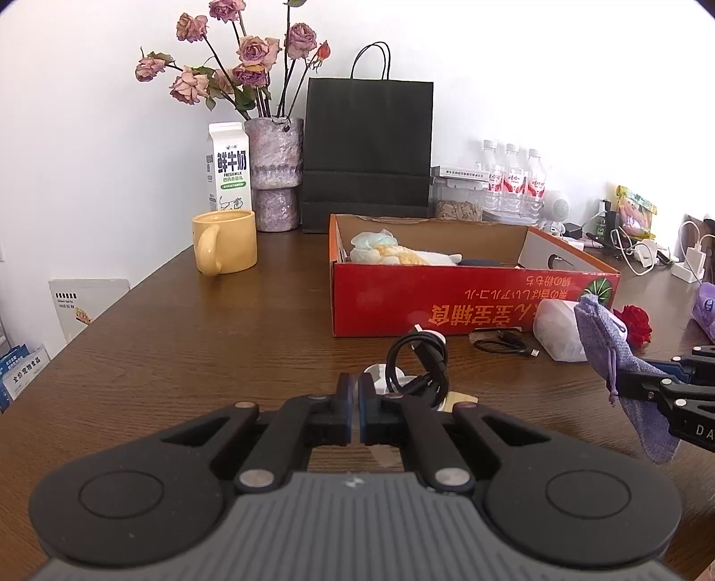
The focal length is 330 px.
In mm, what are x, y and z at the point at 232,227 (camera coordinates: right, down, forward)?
(-168, -97, 425)

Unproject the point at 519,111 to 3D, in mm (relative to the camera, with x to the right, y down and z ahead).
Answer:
(411, -468, 664)

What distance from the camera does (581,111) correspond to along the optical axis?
64.8cm

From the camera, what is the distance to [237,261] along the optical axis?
1.471 ft

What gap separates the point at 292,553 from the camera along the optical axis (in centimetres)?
3.9

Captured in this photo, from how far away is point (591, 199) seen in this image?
0.747 m

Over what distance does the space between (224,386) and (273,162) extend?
1.659 feet

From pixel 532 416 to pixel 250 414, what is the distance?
205mm

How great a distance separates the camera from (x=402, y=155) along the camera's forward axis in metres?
0.614

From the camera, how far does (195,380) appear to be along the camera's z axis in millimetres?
236

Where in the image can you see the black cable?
[419, 367]

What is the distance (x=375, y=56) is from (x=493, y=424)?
2.601 feet

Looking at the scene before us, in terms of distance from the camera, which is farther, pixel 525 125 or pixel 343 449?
pixel 525 125

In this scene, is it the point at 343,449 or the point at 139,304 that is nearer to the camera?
the point at 343,449

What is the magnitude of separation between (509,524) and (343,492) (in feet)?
0.101

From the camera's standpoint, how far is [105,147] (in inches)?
26.24

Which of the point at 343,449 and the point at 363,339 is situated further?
the point at 363,339

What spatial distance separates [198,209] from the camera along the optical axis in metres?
0.754
